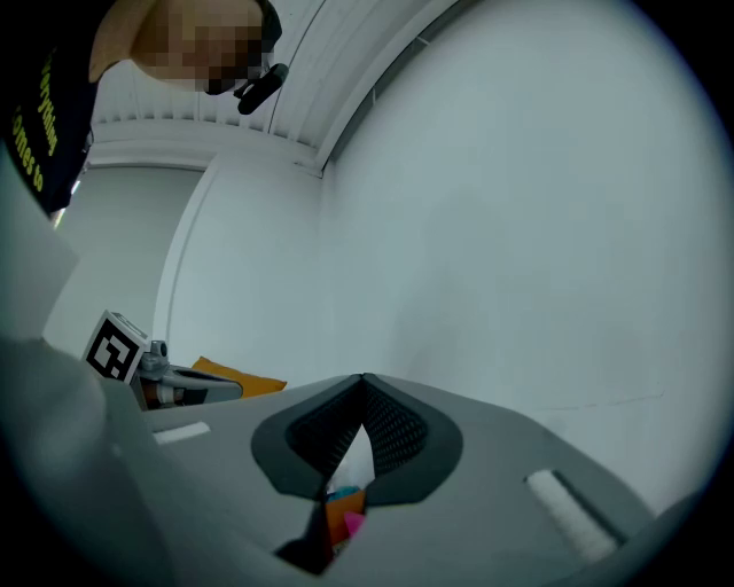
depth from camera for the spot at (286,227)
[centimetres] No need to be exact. roughly 121 centimetres
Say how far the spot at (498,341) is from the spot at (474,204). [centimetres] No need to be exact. roughly 33 centimetres
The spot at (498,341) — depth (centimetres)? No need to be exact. roughly 31 centimetres
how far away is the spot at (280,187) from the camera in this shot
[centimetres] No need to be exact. roughly 126 centimetres
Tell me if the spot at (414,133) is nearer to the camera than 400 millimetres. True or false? false
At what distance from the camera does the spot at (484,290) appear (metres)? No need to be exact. roughly 0.35 metres
